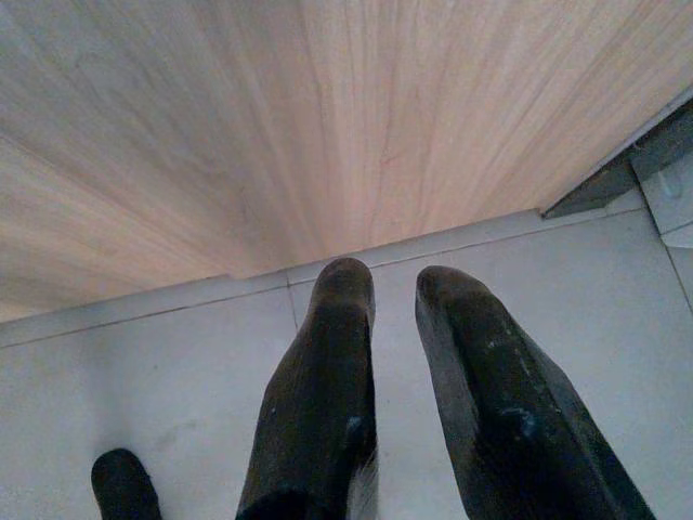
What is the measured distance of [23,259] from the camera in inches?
16.70

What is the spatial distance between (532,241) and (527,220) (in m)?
0.03

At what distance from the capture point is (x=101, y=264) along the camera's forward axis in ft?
1.59

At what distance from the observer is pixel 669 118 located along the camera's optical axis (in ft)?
1.34

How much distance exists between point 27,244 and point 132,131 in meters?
0.22

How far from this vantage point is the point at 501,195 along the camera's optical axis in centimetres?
55.1

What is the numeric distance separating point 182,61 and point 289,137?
3.93 inches

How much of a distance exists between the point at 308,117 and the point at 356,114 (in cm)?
3.3

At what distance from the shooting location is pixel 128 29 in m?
0.19

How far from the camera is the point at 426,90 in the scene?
0.925 feet

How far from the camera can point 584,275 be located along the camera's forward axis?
0.69 metres

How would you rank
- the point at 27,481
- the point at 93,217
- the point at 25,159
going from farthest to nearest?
the point at 27,481
the point at 93,217
the point at 25,159

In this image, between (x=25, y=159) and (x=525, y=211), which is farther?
(x=525, y=211)

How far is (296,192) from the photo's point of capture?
394 mm

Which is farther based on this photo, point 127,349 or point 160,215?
point 127,349

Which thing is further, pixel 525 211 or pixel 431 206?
pixel 525 211

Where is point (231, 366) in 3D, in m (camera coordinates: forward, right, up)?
(0.653, -0.176, -0.165)

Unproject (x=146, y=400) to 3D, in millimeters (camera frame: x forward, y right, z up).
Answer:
(645, -300, -213)

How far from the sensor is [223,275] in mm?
679

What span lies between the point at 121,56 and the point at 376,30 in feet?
0.40

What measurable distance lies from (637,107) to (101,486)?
78.0 cm

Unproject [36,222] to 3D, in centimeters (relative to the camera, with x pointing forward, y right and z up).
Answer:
(35.0, -25.2, 2.7)

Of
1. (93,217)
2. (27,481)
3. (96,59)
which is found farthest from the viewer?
(27,481)
